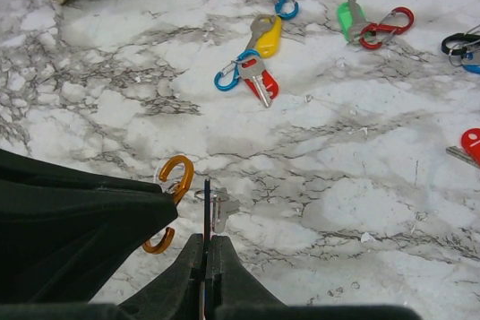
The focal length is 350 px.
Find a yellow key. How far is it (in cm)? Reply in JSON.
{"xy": [269, 43], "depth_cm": 34.2}
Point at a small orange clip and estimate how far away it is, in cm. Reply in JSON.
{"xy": [183, 186], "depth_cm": 17.1}
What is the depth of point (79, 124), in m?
0.384
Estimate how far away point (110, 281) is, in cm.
31.6
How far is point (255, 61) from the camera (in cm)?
33.3
